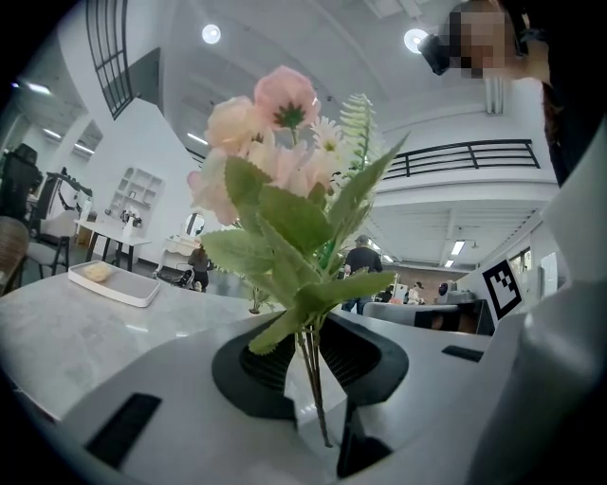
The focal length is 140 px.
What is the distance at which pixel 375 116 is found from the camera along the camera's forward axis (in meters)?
3.24

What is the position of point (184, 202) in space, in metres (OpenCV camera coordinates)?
(-2.812, -0.913, 2.719)

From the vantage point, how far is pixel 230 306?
1.882 feet

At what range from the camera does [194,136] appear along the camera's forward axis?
16.958 ft

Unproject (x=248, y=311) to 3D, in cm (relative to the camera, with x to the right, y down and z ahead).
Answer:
(-25.4, 31.7, 58.3)

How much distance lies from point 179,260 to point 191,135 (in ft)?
22.84

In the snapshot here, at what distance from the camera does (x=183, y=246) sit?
250.3 centimetres

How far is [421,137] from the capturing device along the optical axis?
7.822 feet

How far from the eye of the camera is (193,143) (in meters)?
5.55

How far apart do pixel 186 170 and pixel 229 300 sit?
372.1 centimetres

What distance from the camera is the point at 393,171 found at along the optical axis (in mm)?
2564

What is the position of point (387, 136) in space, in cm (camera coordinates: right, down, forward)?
(224.9, -284.2, 306.4)

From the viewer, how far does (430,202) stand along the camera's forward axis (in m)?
1.80

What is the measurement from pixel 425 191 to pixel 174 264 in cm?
497.8

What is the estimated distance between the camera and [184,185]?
104.60 inches

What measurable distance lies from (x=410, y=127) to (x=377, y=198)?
8.319 feet
